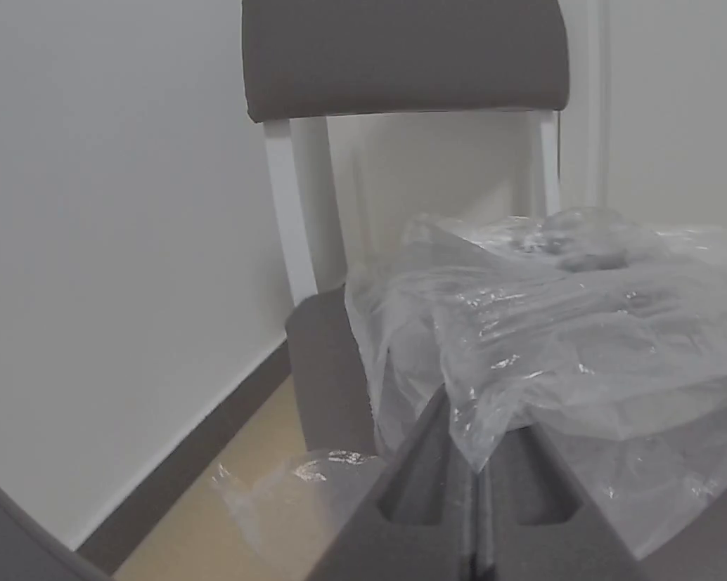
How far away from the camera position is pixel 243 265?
2.624 ft

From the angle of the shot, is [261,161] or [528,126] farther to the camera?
[261,161]

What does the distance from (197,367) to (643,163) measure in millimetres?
849

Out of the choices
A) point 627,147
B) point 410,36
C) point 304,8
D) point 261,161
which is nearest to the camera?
point 304,8

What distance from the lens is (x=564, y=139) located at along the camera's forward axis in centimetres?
43.8

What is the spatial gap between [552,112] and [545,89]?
0.05m

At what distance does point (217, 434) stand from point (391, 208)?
57.4cm

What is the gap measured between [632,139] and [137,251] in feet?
2.59

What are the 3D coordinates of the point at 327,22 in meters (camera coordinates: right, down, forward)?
(-0.046, -0.232, 0.274)

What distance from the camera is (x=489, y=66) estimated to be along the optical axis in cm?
32.7

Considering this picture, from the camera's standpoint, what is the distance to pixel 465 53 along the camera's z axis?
12.39 inches

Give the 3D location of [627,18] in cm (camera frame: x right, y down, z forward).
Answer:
(33.9, -35.7, 30.7)

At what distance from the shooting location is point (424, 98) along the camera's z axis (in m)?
0.33

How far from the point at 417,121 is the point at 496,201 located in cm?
18.2

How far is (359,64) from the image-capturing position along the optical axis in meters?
0.30

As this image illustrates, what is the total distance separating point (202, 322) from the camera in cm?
72.2

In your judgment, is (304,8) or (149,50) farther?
(149,50)

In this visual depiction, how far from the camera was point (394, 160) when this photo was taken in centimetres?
58.2

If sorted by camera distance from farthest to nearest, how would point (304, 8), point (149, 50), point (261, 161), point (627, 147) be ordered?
point (261, 161)
point (149, 50)
point (627, 147)
point (304, 8)

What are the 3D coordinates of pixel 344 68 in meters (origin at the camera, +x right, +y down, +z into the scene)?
(-0.026, -0.195, 0.294)

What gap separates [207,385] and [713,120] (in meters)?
0.99

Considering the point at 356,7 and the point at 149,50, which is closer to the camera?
the point at 356,7

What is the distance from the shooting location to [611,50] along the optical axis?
342 millimetres
